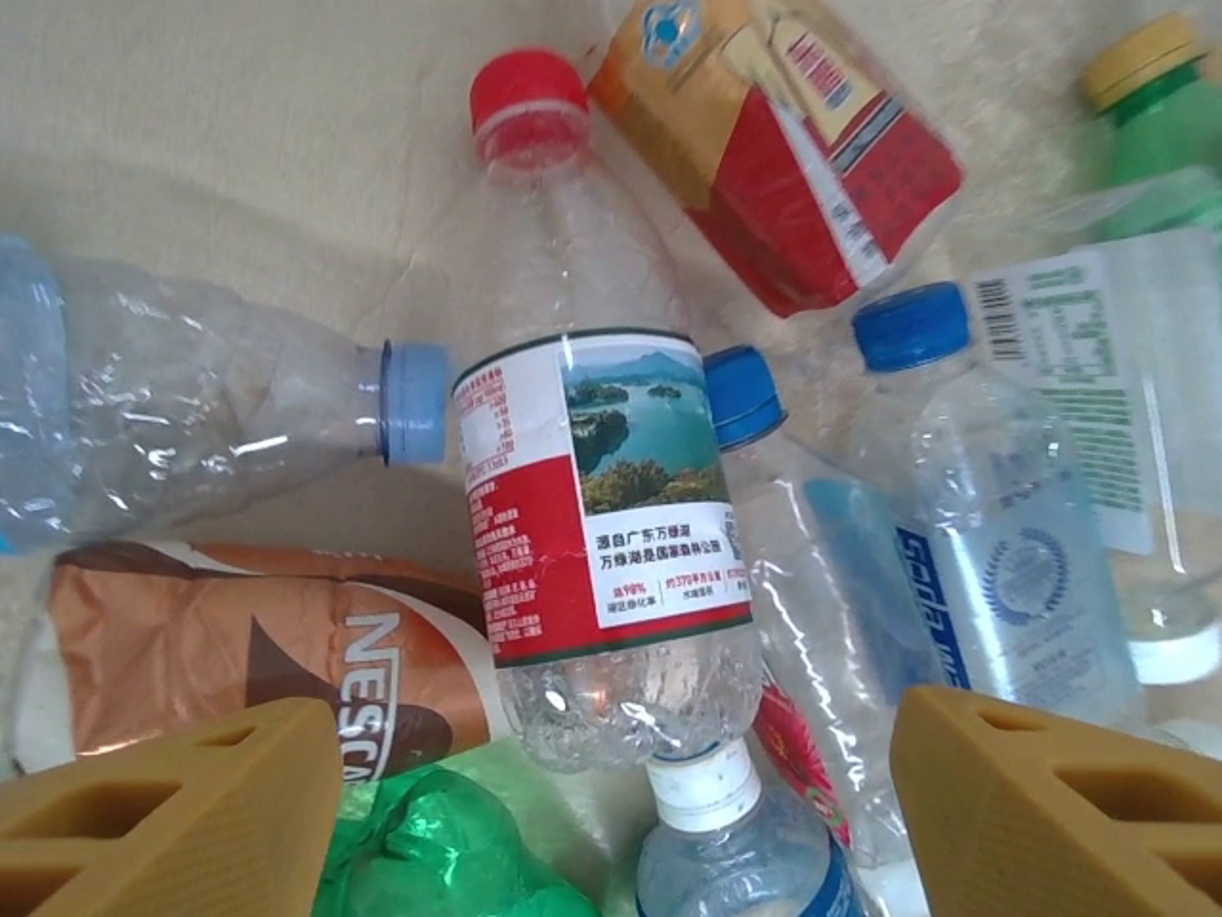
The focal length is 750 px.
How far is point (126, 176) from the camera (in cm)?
19.8
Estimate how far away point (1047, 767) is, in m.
0.069
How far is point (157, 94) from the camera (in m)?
0.198
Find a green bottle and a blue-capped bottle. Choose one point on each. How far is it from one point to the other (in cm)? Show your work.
Green bottle: at (1148, 85), depth ≈ 24.2 cm
Blue-capped bottle: at (974, 459), depth ≈ 21.4 cm
Difference in the image plane ≈ 14.2 cm
Depth difference = 24.2 - 21.4 = 2.8 cm
Total distance = sqrt(difference in the image plane^2 + depth difference^2) = sqrt(14.2^2 + 2.8^2) = 14.5 cm
